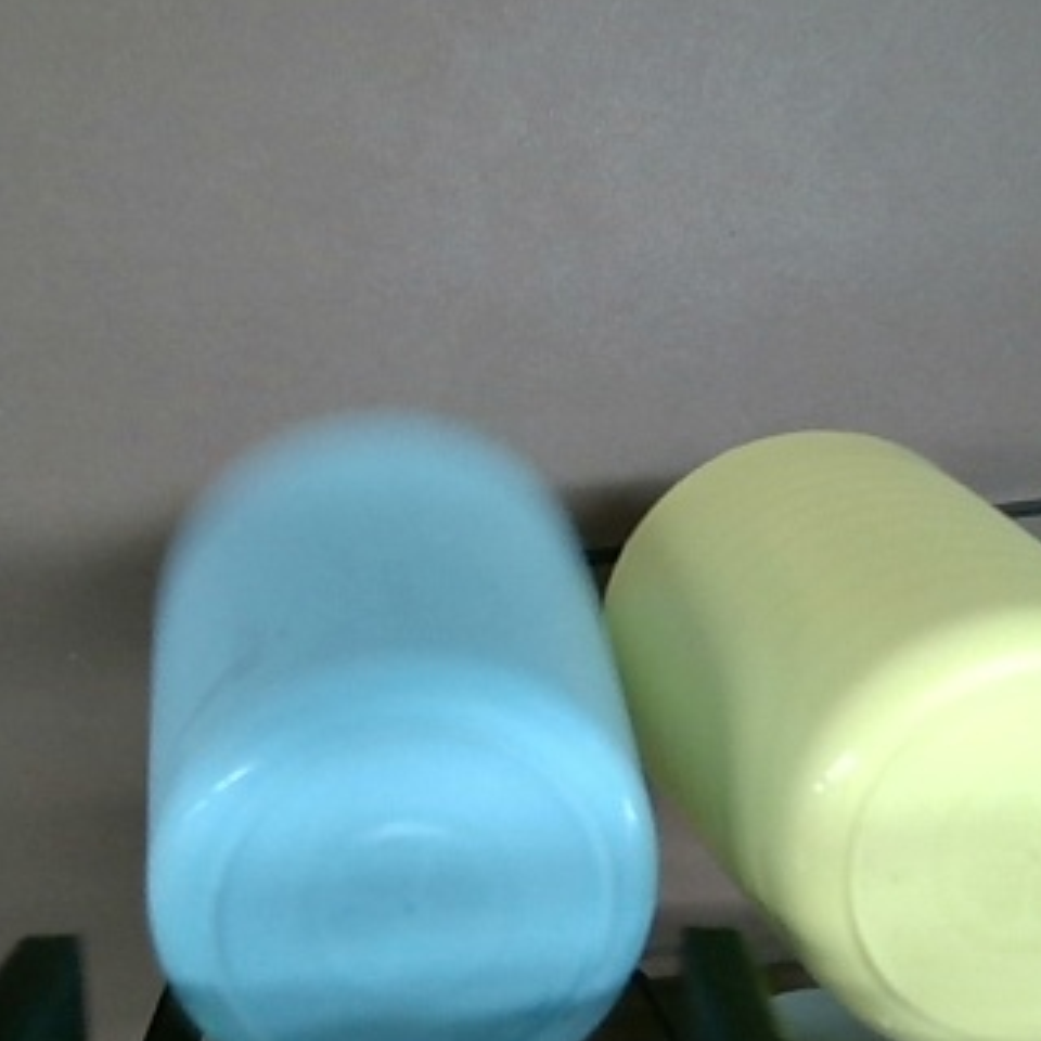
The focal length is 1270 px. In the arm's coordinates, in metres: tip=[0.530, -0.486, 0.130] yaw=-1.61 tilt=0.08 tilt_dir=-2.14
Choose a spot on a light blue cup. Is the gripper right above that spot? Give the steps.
Light blue cup: at (401, 866)
Going straight down, the gripper lands at: (386, 975)
Gap right in the image ≈ 0.003 m
Gap up in the image ≈ 0.024 m
Image right, in the arm's axes = (cos(yaw), sin(yaw)) = (cos(-1.61), sin(-1.61)) = (-0.039, -0.999)
Image up, in the arm's axes = (-sin(yaw), cos(yaw)) = (0.999, -0.039)
Move = gap right × image right + gap up × image up = 0.003 × (-0.039, -0.999) + 0.024 × (0.999, -0.039) = (0.024, -0.004) m
Target = tip + move = (0.530, -0.486) + (0.024, -0.004) = (0.554, -0.490) m
Length of the move = √(0.024² + (-0.004)²) = 0.024 m
Lined up (within 0.02 m)? 0.024 ≥ 0.02, so no
